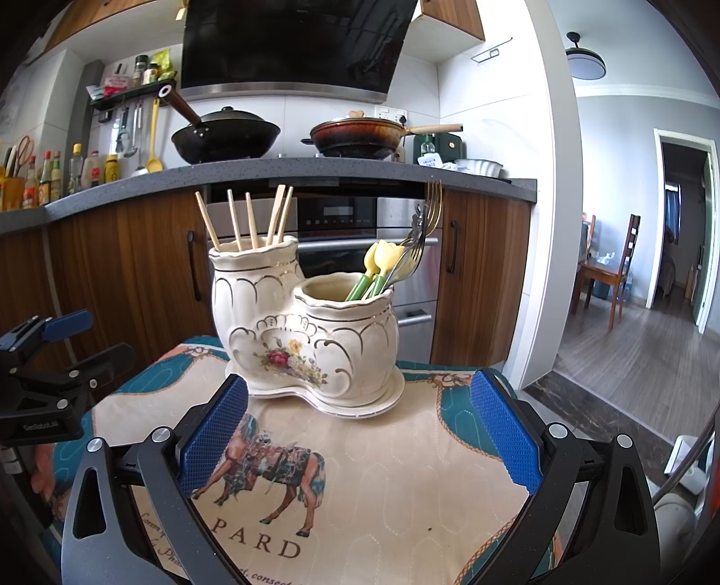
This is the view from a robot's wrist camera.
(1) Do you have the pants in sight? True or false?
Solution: false
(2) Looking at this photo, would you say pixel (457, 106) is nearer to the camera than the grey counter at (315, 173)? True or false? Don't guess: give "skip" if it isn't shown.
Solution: false
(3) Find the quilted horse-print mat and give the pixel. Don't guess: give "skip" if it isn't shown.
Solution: (382, 472)
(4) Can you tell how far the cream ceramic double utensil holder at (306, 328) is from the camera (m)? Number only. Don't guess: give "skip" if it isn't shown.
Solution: 0.206
